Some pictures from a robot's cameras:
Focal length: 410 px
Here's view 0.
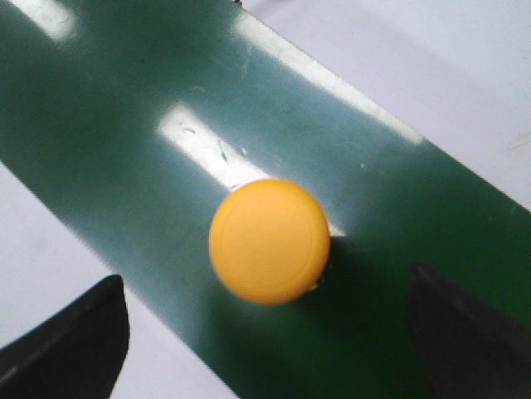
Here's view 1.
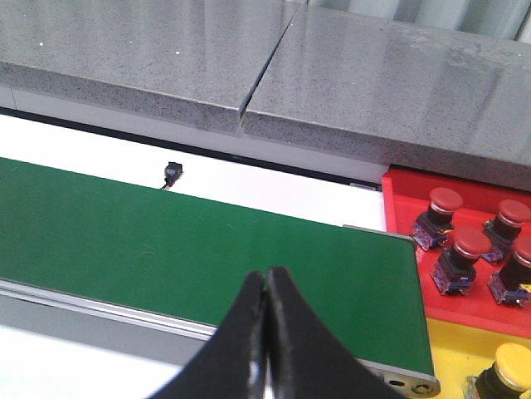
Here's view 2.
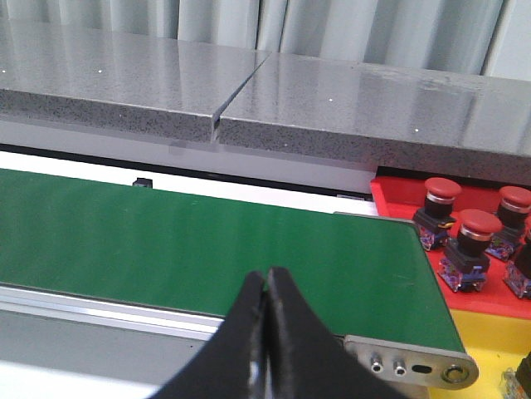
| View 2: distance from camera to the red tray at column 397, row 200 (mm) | 557 |
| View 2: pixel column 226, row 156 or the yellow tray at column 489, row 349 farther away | pixel column 226, row 156 |
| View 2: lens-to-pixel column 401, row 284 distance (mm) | 301 |
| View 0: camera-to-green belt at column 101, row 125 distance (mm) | 222 |
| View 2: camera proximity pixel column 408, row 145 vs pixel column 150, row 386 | pixel column 150, row 386 |
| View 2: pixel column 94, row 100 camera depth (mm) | 544 |
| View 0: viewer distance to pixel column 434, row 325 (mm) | 98 |
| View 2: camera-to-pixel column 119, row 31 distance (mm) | 1112 |
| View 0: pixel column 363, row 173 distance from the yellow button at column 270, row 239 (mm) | 92 |
